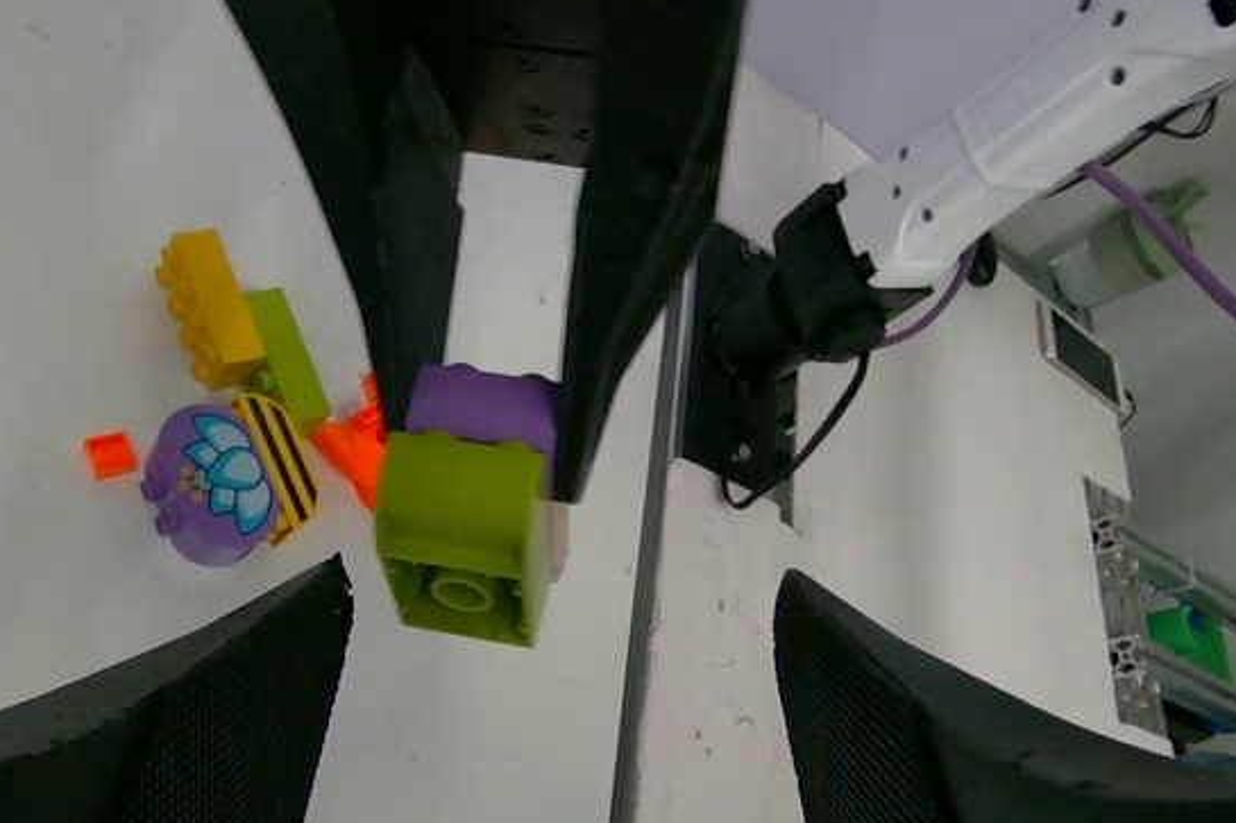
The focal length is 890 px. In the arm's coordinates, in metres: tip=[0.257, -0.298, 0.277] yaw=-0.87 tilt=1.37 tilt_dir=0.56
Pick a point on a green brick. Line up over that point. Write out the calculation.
Green brick: pixel (461, 506)
Where the gripper would land: (215, 759)
Offset right in the picture: about -0.009 m, after correcting for the viewing angle (in raw pixels, the point is right of the landing spot)
Offset up in the picture: about 0.021 m
Picture right, in the arm's axes = (cos(yaw), sin(yaw)) = (cos(-0.87), sin(-0.87)) = (0.645, -0.764)
Picture up, in the arm's axes = (-sin(yaw), cos(yaw)) = (0.764, 0.645)
Move = offset right * picture right + offset up * picture up = -0.009 * (0.645, -0.764) + 0.021 * (0.764, 0.645) = (0.010, 0.020) m
New position = tip + move = (0.257, -0.298) + (0.010, 0.020) = (0.267, -0.278) m
Length of the move = sqrt(0.010^2 + 0.020^2) = 0.022 m
Lined up before the move (within 0.02 m)? 0.022 >= 0.02, so no
